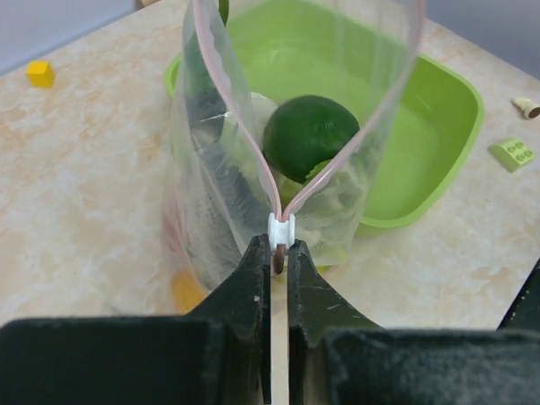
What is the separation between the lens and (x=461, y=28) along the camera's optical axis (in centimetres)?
71.2

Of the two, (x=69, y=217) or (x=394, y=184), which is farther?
(x=394, y=184)

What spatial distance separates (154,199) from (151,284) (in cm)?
10.6

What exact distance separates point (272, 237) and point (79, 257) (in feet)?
1.192

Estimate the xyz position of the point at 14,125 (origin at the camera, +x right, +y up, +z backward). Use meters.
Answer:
(-0.340, 0.103, -0.517)

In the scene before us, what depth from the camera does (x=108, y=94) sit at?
55.4cm

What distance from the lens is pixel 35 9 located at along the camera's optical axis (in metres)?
0.566

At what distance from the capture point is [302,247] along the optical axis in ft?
0.447

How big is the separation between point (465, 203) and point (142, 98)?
464 millimetres

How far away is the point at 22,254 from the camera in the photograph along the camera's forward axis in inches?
16.81

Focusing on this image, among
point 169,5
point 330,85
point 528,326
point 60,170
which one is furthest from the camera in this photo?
point 169,5

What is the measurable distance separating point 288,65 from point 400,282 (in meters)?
0.369

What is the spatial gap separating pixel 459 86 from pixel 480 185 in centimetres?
13.3

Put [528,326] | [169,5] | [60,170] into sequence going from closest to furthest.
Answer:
[528,326] < [60,170] < [169,5]

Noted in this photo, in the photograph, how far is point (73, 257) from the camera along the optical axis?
42.8cm

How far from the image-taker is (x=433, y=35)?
2.183 ft

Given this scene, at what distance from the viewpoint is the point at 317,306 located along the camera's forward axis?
8.6 cm

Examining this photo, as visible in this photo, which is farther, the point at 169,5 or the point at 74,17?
the point at 169,5

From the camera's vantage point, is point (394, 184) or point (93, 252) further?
point (394, 184)

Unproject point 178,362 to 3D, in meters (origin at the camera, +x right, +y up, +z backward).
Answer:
(-0.008, -0.013, -0.032)

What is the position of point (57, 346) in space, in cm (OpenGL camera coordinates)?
(-1.8, -1.2, -3.3)

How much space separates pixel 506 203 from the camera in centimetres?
49.3

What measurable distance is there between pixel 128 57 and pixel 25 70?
147 mm
